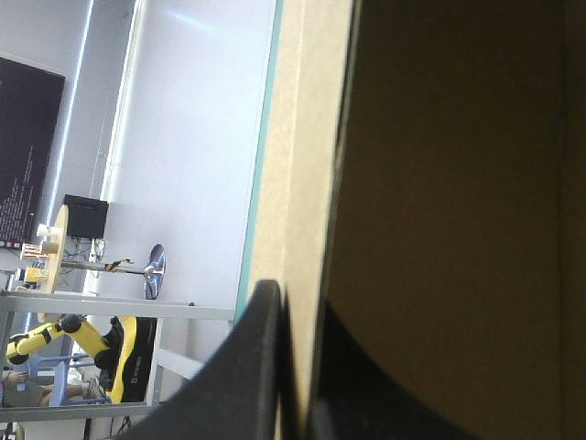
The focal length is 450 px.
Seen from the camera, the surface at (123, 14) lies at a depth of 365.5 centimeters.
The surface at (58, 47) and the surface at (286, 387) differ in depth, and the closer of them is the surface at (286, 387).
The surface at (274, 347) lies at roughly 8.5 centimeters from the camera.
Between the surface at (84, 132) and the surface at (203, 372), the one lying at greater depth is the surface at (84, 132).
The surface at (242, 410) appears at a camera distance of 6.4 centimeters.
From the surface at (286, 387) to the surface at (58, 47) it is 388.0 centimeters.
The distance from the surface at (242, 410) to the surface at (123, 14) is 410.8 centimeters.
